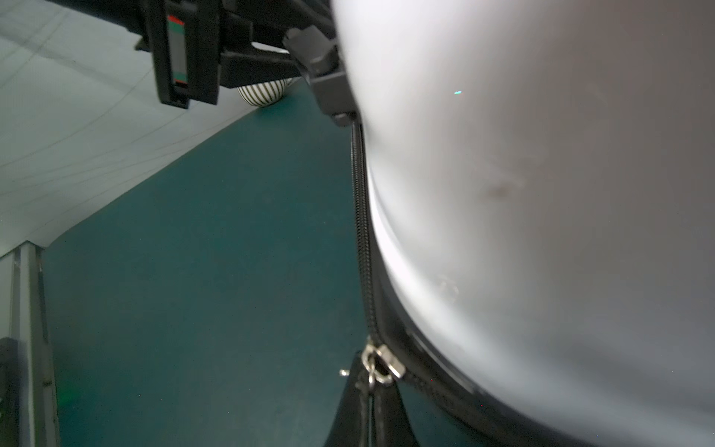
Please tell me the depth of the surface at column 181, row 27 as seen from the camera. (Unit: cm)
11.1
Work out how far the surface at column 168, row 152 is from the camera's viewpoint. (Unit: cm)
48.3
depth from camera for the surface at column 233, row 230
(Unit: cm)
31.2
How far away from the viewer does the surface at column 206, row 31 sit? (Unit: cm)
11.7
Figure out whether the surface at column 168, row 303 or the surface at column 258, row 72 is nearer the camera.
surface at column 258, row 72
